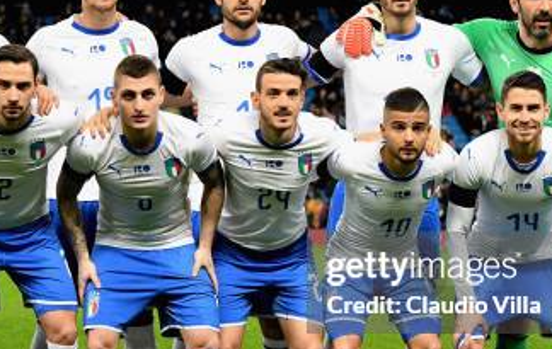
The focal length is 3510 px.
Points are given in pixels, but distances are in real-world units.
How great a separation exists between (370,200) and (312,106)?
5227 cm

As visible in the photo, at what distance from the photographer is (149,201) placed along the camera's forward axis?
1769 cm

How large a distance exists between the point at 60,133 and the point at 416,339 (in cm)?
206

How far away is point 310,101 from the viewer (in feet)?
238

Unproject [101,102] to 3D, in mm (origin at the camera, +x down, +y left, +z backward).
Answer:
(-386, 941, -18923)

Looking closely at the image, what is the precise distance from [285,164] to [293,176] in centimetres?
9

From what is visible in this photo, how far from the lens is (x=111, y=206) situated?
58.4 feet

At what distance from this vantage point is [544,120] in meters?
17.4

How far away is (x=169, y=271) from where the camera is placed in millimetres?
17618

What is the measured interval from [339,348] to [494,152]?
4.12ft

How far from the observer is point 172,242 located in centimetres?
1782

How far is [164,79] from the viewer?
1949 centimetres

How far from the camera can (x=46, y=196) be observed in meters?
18.3

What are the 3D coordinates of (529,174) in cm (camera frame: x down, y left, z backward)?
(0, -127, -1763)

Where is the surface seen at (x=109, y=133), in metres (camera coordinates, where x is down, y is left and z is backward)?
(-0.20, 0.83, -17.46)

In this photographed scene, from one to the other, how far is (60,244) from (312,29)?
58449mm

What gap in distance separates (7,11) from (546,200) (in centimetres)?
6099

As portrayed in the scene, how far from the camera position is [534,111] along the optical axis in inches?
681
